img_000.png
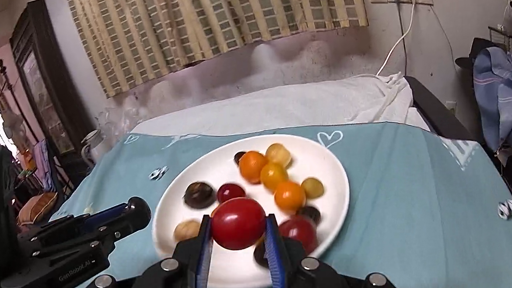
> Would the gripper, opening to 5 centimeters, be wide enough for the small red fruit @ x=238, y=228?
Yes.
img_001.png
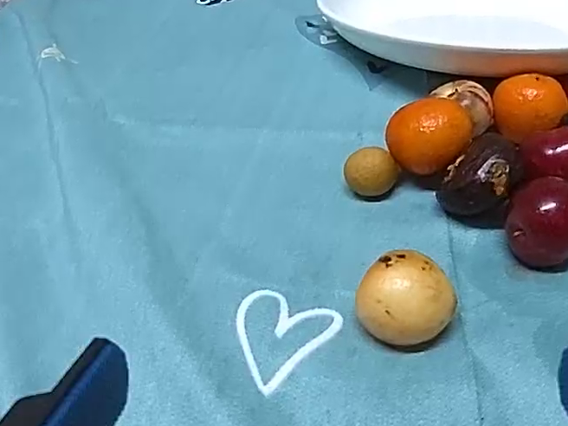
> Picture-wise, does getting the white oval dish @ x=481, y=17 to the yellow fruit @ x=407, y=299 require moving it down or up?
Down.
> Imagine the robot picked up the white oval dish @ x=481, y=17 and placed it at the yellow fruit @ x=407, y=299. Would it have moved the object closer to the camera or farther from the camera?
Closer.
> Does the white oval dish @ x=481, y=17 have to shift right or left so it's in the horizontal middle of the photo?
Left.
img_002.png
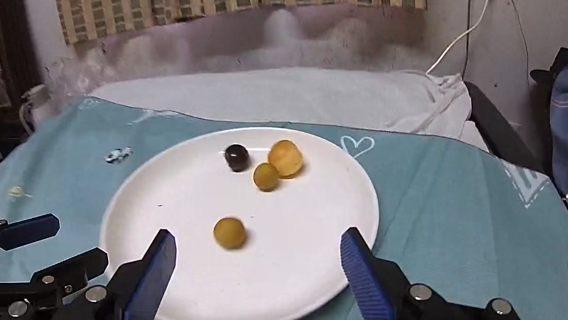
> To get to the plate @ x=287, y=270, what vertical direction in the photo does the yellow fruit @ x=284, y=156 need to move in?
Down.
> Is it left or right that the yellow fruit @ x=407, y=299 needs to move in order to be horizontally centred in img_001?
Left.
